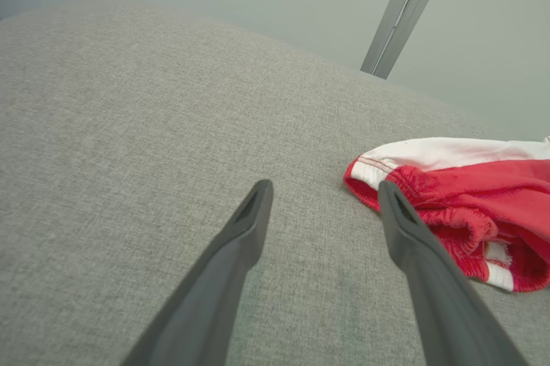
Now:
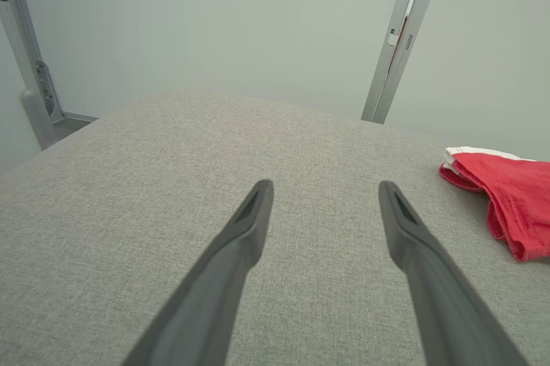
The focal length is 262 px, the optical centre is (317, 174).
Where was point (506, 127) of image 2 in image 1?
[527, 102]
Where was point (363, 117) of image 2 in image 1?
[363, 66]
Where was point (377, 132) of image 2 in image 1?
[377, 90]
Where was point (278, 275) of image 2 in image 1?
hidden
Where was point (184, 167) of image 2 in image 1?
[48, 121]
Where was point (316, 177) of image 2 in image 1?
[269, 157]
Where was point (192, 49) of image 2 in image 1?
out of view
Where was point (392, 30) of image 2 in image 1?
out of view
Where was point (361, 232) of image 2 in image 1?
[321, 266]
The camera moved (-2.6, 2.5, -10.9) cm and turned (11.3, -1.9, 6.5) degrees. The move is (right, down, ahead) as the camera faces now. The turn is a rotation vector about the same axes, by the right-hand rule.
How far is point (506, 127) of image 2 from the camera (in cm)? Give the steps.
In image 1: (527, 102)
Lens distortion: too large to triangulate
Depth by eye ≈ 76.2 cm
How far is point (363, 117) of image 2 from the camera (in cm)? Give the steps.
In image 1: (363, 66)
Lens distortion: small
Corrected for the turn = (363, 66) rotated by (-11.3, 1.9, -6.5) degrees = (360, 117)
Shift in x = 360 - 363 = -3 px, too small to triangulate
Depth by eye ≈ 78.7 cm
